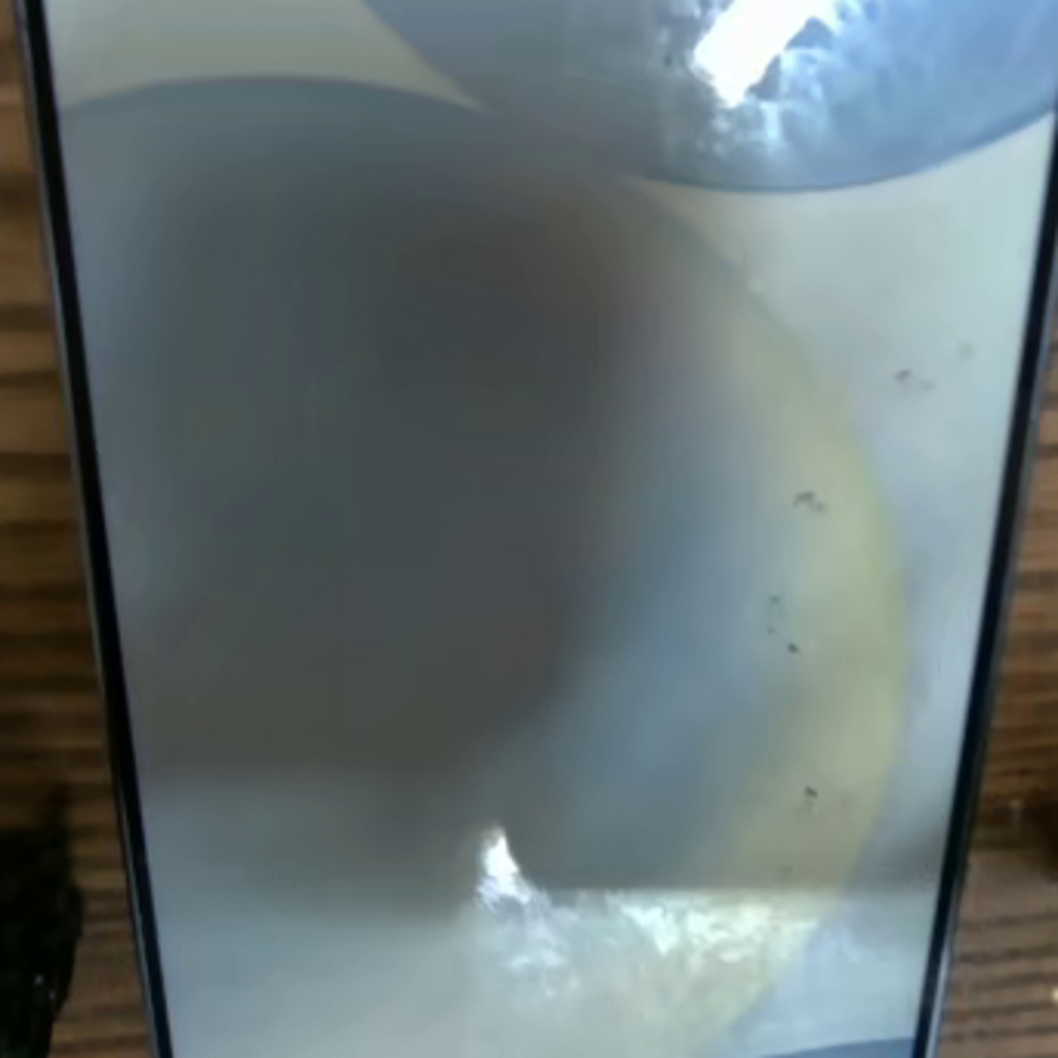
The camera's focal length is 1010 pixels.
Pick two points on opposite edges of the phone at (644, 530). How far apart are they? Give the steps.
True size ≈ 7.6 cm
Edges: (87, 530), (1013, 530)
Size in pixels = 1013 - 87 = 926 px
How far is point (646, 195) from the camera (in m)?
0.074
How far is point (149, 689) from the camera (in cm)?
8.4
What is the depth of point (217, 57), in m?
0.070
